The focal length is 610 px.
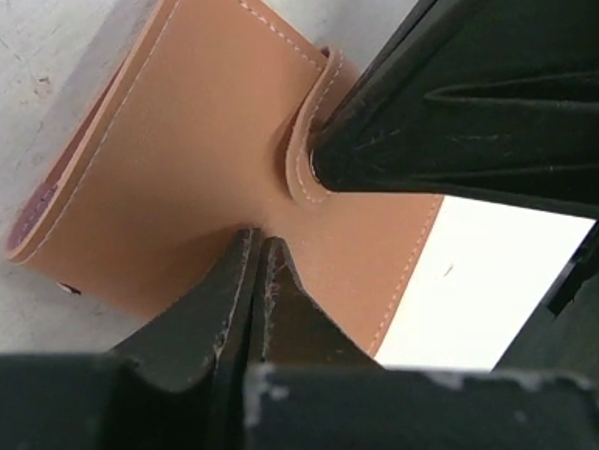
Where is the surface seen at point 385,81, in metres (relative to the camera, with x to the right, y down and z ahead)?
(0.017, -0.029, 0.122)

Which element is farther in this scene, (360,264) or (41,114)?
(360,264)

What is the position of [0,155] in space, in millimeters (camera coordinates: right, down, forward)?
(-64, -15, 127)

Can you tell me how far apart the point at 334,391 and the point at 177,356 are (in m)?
0.048

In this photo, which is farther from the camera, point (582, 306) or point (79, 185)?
point (582, 306)

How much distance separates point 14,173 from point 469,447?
0.122 meters

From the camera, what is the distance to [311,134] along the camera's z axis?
15.2cm

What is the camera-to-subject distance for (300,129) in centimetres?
14.9

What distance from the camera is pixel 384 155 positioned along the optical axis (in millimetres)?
134

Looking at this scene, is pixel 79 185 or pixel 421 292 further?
pixel 421 292

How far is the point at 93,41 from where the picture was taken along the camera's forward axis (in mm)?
132

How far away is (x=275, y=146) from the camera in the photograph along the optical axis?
0.148 m

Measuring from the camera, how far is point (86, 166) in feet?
0.405

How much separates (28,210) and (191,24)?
0.177 ft

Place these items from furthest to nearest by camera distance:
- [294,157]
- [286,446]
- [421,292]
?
1. [421,292]
2. [294,157]
3. [286,446]

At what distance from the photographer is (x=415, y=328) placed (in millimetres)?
217

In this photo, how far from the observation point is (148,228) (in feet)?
0.439

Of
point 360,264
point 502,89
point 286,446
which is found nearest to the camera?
point 286,446

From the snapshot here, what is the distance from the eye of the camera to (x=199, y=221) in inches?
5.55

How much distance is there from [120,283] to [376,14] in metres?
0.105

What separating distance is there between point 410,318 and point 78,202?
129 mm

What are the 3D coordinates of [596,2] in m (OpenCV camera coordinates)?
(0.050, -0.037, 0.101)

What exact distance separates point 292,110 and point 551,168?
0.197 feet
